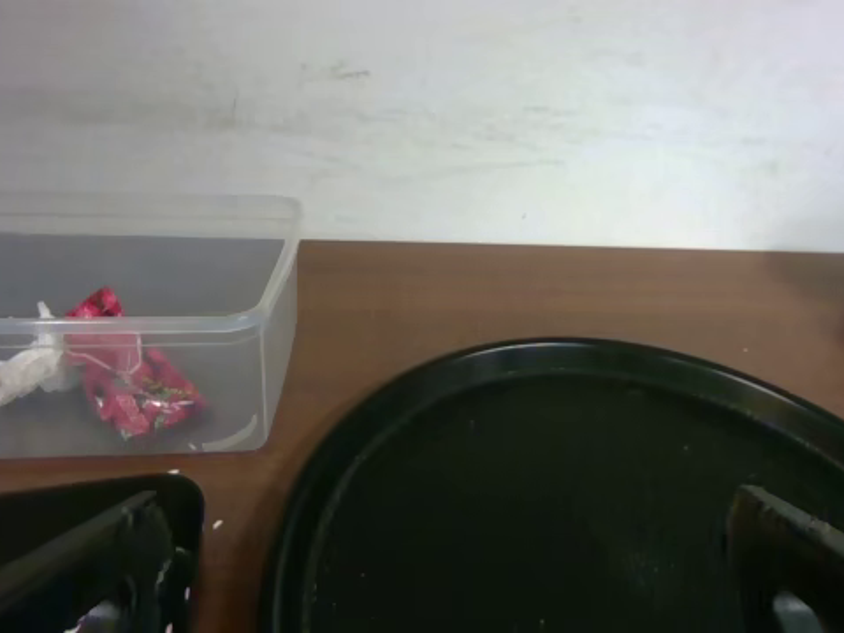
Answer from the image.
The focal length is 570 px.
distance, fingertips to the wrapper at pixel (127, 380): 258 millimeters
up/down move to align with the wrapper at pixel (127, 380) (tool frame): down 85 millimeters
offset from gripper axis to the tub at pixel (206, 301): left 201 millimeters, down 119 millimeters
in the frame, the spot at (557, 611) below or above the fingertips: below
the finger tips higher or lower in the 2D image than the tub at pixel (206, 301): lower
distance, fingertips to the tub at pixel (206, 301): 421 millimeters
